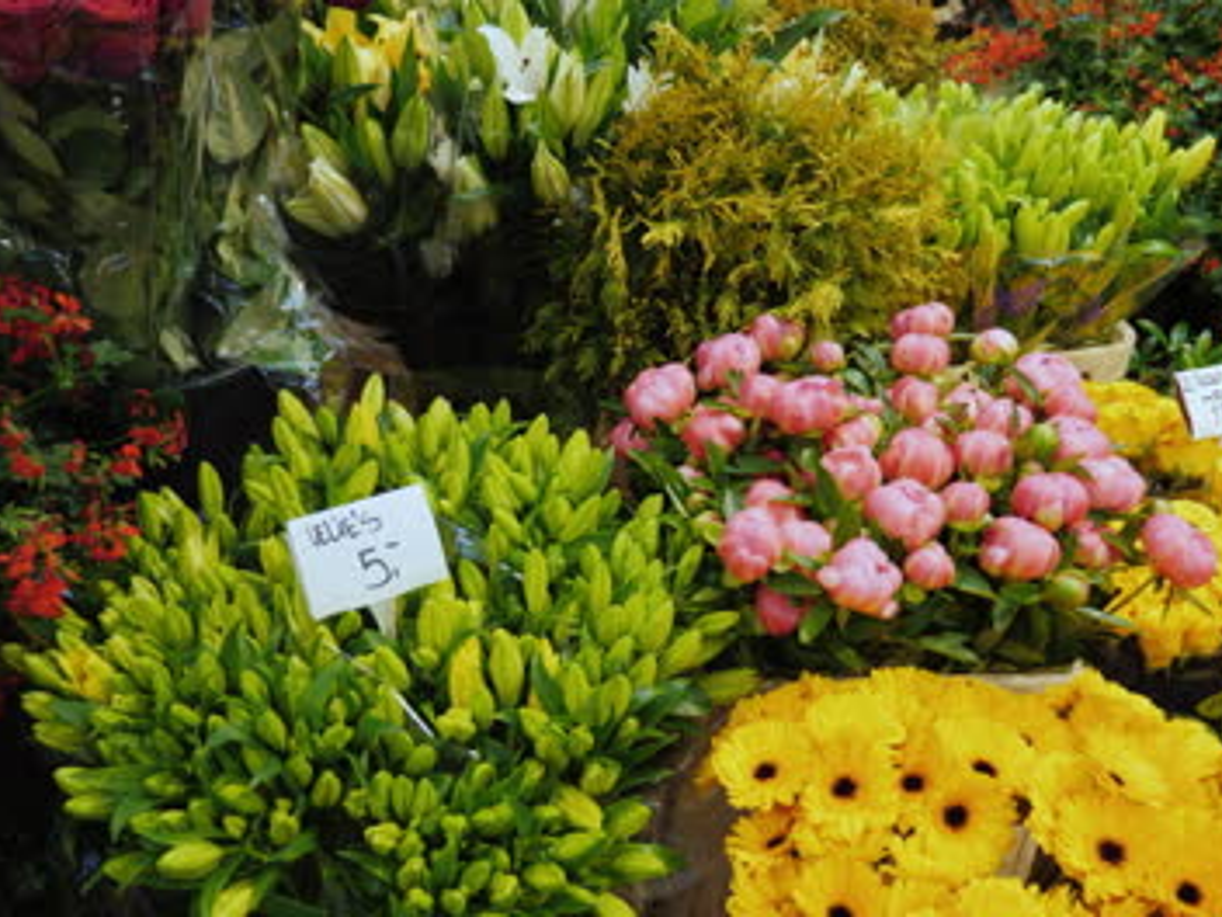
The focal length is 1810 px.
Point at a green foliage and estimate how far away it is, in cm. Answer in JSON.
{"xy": [741, 217], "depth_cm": 167.9}
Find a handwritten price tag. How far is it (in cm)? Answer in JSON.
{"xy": [366, 550], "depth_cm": 133.4}
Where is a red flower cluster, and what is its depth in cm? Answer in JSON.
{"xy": [26, 314], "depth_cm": 136.2}
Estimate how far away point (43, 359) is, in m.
1.41
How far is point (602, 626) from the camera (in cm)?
137.6
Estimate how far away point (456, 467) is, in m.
1.52
